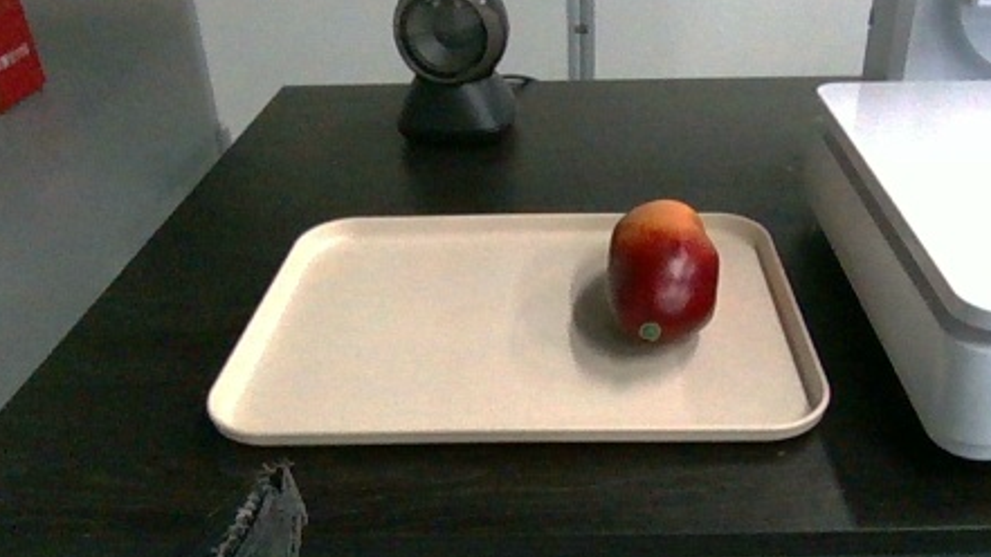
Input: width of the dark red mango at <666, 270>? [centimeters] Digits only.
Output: 5.8
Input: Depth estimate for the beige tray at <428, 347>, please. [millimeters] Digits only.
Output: 500
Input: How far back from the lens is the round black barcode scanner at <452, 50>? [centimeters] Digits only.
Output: 72.8
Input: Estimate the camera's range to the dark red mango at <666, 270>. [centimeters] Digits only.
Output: 46.5
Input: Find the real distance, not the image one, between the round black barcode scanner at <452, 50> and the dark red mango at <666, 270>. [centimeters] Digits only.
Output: 35.2
